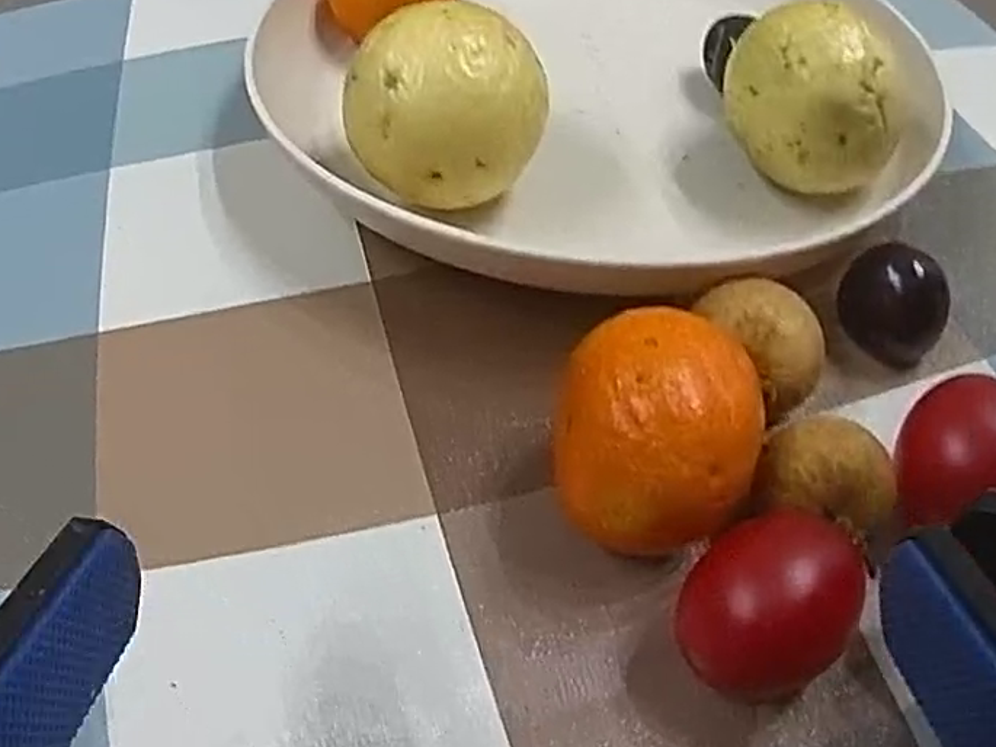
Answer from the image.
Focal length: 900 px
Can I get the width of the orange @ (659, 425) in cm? 3.4cm
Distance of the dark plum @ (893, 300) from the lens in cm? 17.7cm
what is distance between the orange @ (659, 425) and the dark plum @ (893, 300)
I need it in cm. 7.7cm
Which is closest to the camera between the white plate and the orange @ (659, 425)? the orange
